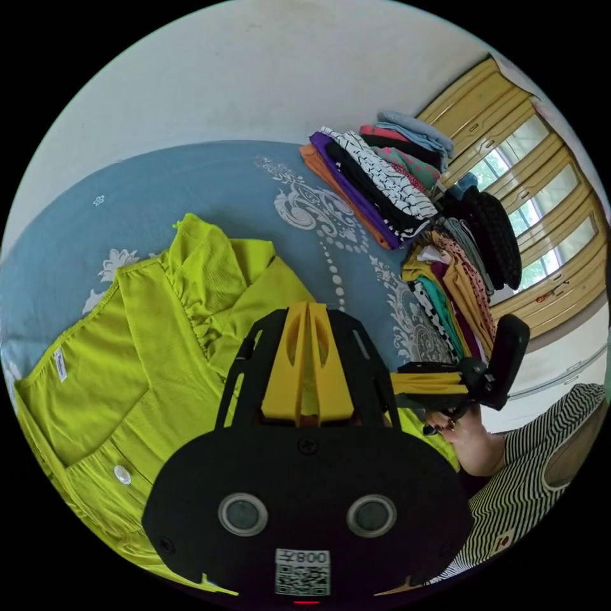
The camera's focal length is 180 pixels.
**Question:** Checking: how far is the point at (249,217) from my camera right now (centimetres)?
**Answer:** 29.7

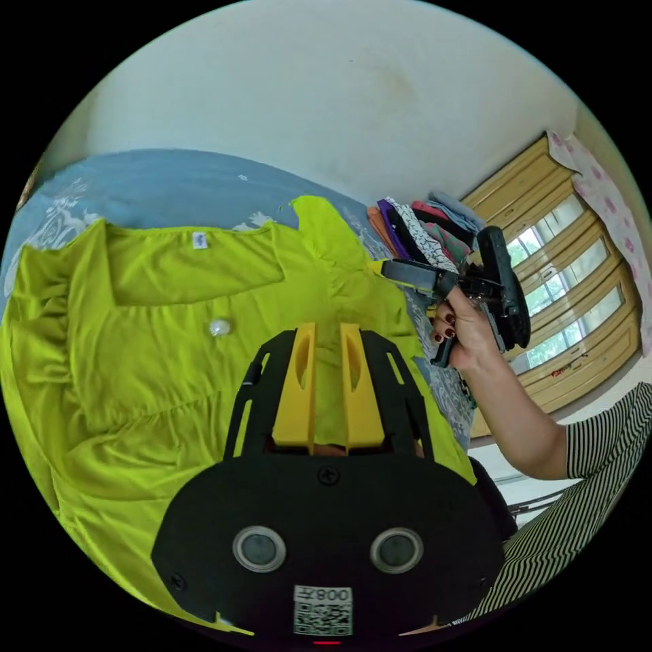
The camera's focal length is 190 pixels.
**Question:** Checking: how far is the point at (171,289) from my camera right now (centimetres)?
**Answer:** 19.5

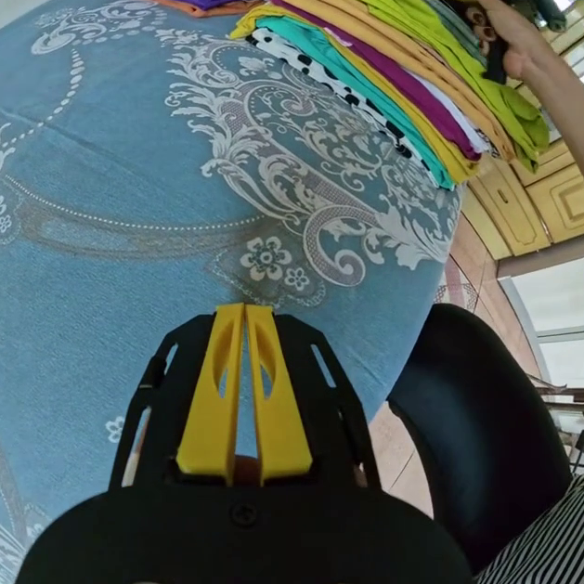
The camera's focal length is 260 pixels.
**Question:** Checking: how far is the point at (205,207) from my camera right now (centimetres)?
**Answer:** 23.6

